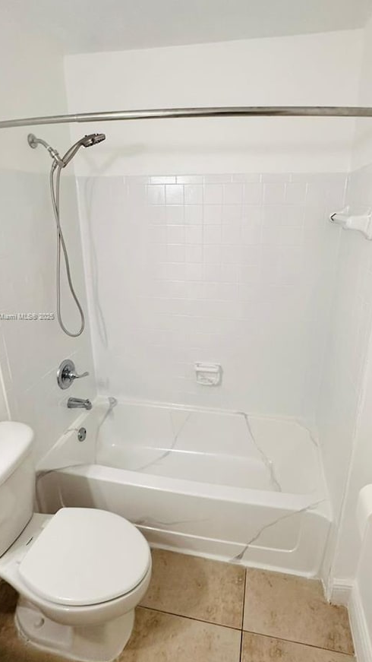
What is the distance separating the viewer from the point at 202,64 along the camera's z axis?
4.74 ft

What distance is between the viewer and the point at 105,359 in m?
2.09

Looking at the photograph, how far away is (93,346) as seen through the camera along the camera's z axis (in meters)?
2.07

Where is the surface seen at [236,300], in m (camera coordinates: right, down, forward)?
(0.27, -0.16, 1.77)

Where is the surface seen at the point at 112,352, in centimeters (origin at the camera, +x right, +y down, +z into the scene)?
(-43, 12, 206)

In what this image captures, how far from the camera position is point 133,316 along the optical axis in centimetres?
194

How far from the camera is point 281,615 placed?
135 centimetres

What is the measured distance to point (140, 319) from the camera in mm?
1941

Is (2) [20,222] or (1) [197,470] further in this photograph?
(1) [197,470]

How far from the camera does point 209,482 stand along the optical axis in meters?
1.90

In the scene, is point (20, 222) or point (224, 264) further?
point (224, 264)

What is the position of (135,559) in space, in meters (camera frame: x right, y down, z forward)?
(-0.16, 0.74, 1.16)

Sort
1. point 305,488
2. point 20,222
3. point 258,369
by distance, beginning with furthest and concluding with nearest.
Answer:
point 258,369 → point 305,488 → point 20,222

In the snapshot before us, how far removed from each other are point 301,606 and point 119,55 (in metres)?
2.45

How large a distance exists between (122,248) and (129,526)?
1273mm

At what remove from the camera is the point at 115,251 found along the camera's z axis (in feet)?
6.00

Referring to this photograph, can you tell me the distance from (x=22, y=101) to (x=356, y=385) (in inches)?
64.6

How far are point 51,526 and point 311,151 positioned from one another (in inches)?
71.8

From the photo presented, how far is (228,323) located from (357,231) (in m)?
0.78

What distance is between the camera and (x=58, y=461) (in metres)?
1.61

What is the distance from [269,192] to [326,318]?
2.24 ft

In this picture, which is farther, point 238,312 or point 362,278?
point 238,312

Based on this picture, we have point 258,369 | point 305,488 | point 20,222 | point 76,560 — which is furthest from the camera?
point 258,369
